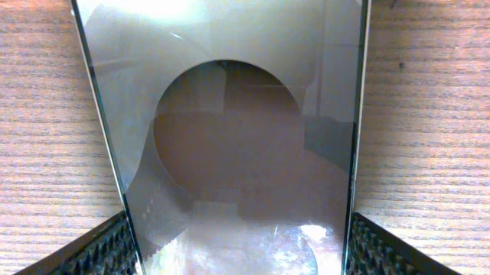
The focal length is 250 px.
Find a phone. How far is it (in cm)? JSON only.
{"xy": [227, 76], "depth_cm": 7.7}
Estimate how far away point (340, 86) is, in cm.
7.8
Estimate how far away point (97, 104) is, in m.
0.081
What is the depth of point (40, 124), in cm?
8.4
